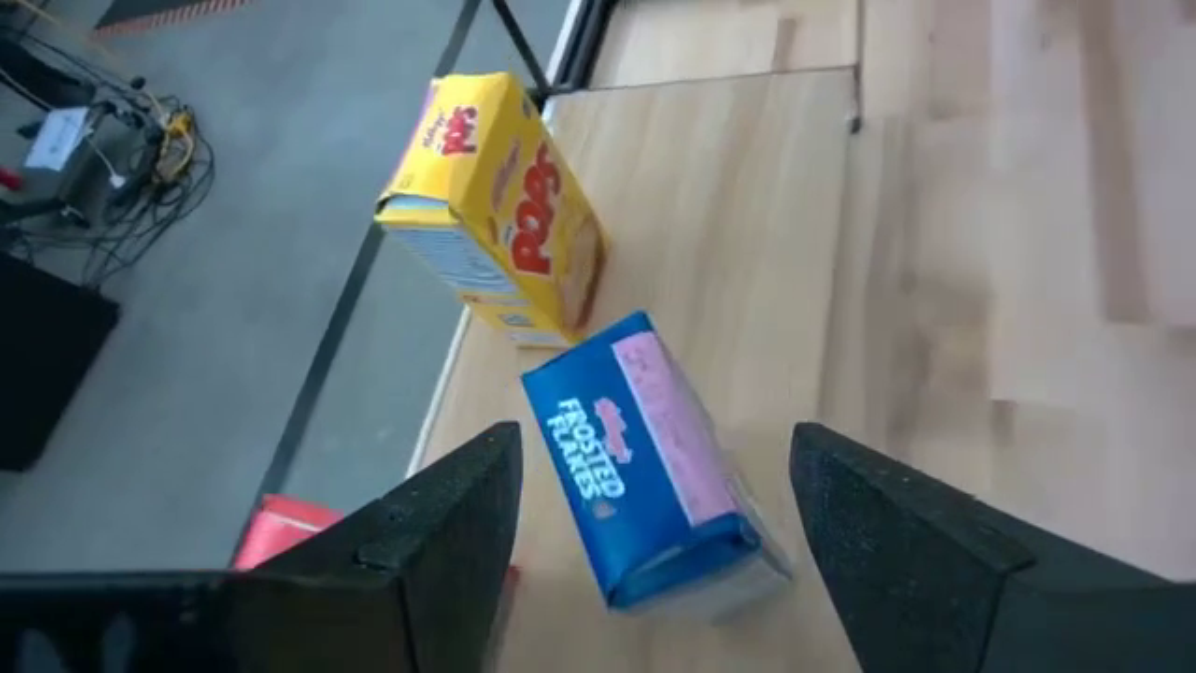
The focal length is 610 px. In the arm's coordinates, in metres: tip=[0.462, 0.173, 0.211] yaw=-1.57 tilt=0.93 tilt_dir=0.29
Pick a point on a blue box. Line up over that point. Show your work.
Blue box: pixel (683, 552)
Going straight down, the gripper lands at: (706, 502)
Error right in the image ≈ -0.007 m
Error up in the image ≈ -0.010 m
Image right, in the arm's axes = (cos(yaw), sin(yaw)) = (cos(-1.57), sin(-1.57)) = (0.001, -1.000)
Image up, in the arm's axes = (-sin(yaw), cos(yaw)) = (1.000, 0.001)
Move = error right × image right + error up × image up = -0.007 × (0.001, -1.000) + (-0.010) × (1.000, 0.001) = (-0.010, 0.007) m
Target = tip + move = (0.462, 0.173) + (-0.010, 0.007) = (0.452, 0.180) m
Distance to move = √((-0.010)² + 0.007²) = 0.012 m
Lined up to begin with (within 0.02 m)? 0.012 < 0.02, so yes
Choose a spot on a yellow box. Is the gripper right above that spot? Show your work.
Yellow box: pixel (483, 204)
Going straight down, the gripper lands at: (706, 502)
Error right in the image ≈ -0.078 m
Error up in the image ≈ 0.123 m
Image right, in the arm's axes = (cos(yaw), sin(yaw)) = (cos(-1.57), sin(-1.57)) = (0.001, -1.000)
Image up, in the arm's axes = (-sin(yaw), cos(yaw)) = (1.000, 0.001)
Move = error right × image right + error up × image up = -0.078 × (0.001, -1.000) + 0.123 × (1.000, 0.001) = (0.123, 0.078) m
Target = tip + move = (0.462, 0.173) + (0.123, 0.078) = (0.585, 0.251) m
Distance to move = √(0.123² + 0.078²) = 0.146 m
Lined up (within 0.02 m)? 0.146 ≥ 0.02, so no
